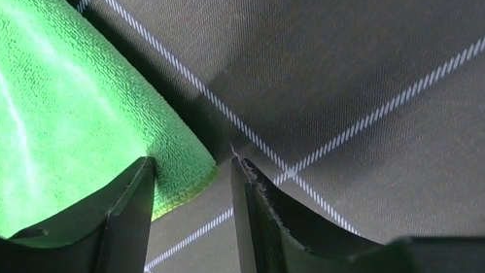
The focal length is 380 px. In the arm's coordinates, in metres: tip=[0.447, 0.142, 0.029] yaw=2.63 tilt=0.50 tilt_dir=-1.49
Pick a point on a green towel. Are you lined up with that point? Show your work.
Green towel: at (17, 111)
Going straight down, the gripper lands at: (193, 162)
Gap right in the image: about -0.084 m
Gap up in the image: about 0.010 m
Image right, in the arm's axes = (cos(yaw), sin(yaw)) = (cos(2.63), sin(2.63)) = (-0.872, 0.490)
Image up, in the arm's axes = (-sin(yaw), cos(yaw)) = (-0.490, -0.872)
Move = gap right * image right + gap up * image up = -0.084 * (-0.872, 0.490) + 0.010 * (-0.490, -0.872) = (0.068, -0.050) m
Target = tip + move = (0.447, 0.142) + (0.068, -0.050) = (0.515, 0.092) m
Length of the move = sqrt(0.068^2 + (-0.050)^2) = 0.084 m
Lined up (within 0.02 m)? 0.084 >= 0.02, so no
